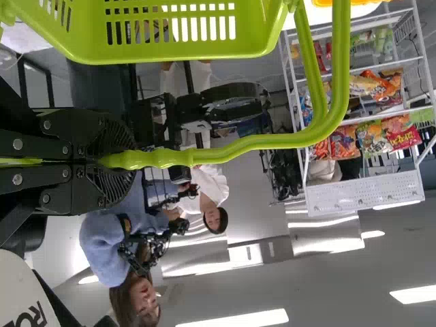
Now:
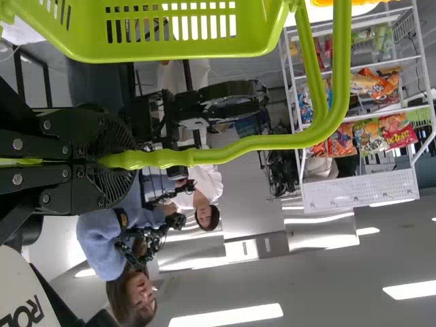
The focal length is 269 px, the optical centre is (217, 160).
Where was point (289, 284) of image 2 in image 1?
[295, 289]
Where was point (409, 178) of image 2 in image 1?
[413, 179]
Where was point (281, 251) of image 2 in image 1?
[285, 256]
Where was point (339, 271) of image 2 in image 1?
[345, 275]
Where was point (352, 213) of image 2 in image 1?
[356, 216]
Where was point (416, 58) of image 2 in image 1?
[418, 59]
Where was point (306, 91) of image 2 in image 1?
[308, 94]
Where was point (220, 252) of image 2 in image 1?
[224, 257]
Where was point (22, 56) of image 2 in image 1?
[25, 64]
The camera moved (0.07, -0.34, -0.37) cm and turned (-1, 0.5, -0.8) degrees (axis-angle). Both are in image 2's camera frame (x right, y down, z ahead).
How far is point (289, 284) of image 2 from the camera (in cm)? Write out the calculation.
Same point in image 1: (295, 289)
Lens distortion: small
Without the rotation = (295, 289) rotated by (1, -0.5, 0.8) degrees = (290, 284)
Parallax in x = 290 − 289 = 1 px, too small to triangulate
Estimated depth ≈ 346.5 cm
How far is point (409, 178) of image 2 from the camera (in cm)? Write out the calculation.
Same point in image 1: (413, 179)
Lens distortion: small
Without the rotation = (413, 179) rotated by (1, -0.5, 0.8) degrees = (409, 177)
Parallax in y = 177 − 178 = -1 px, too small to triangulate
Estimated depth ≈ 164.5 cm
